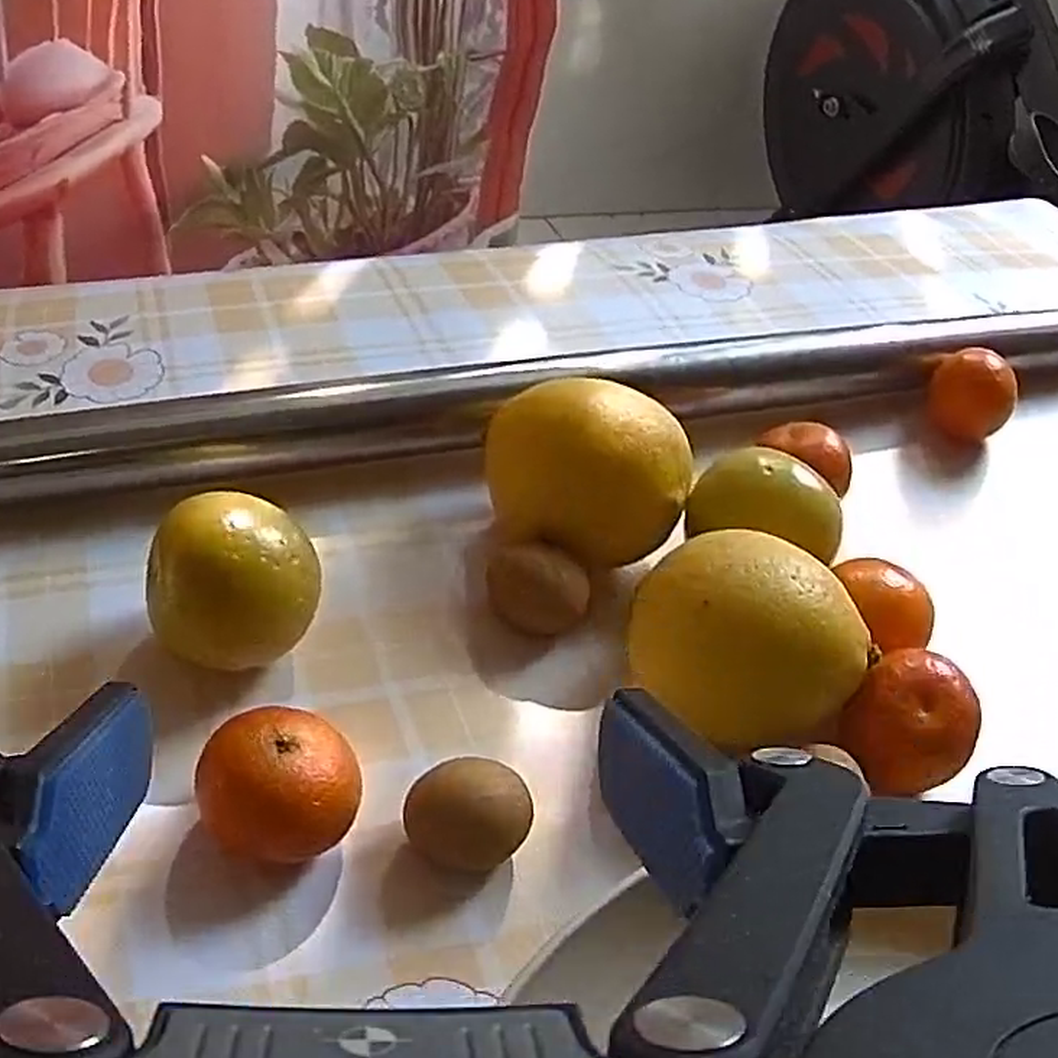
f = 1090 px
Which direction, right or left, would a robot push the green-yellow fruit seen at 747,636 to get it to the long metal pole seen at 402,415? left
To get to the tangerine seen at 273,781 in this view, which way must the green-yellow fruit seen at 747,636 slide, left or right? left
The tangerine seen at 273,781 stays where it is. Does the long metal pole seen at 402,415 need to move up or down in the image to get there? down
